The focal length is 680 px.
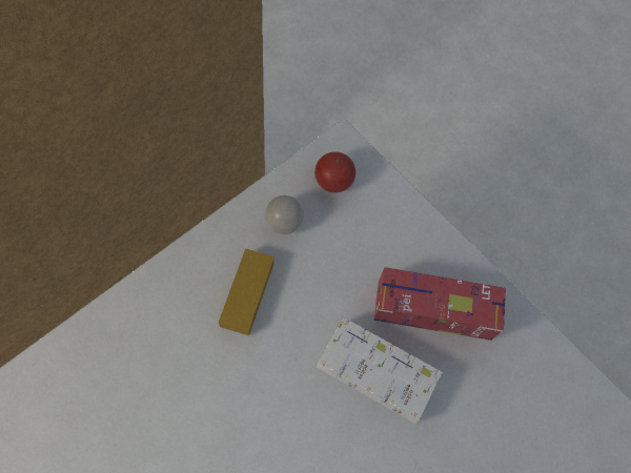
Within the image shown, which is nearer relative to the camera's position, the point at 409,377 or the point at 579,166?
the point at 409,377

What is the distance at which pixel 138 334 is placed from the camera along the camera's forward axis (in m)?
1.09

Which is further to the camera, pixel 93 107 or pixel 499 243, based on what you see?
pixel 499 243

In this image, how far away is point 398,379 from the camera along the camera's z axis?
41.15 inches

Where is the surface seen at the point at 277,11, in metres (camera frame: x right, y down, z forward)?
(-0.122, -0.718, 2.166)

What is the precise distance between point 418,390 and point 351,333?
0.434 feet

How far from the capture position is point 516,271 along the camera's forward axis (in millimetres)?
1863

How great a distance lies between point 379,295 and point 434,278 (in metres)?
0.09

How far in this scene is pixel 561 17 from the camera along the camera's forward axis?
2227 millimetres

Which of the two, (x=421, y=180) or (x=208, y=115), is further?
(x=421, y=180)

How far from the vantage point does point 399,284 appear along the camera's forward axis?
42.48 inches

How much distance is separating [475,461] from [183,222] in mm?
996

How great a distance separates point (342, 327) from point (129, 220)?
68.7cm

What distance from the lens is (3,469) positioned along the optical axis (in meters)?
1.00

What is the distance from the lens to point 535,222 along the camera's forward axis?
6.319ft

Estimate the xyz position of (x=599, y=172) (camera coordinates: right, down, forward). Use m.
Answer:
(0.837, -0.187, 2.003)

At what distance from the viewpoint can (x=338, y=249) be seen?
116.8 centimetres
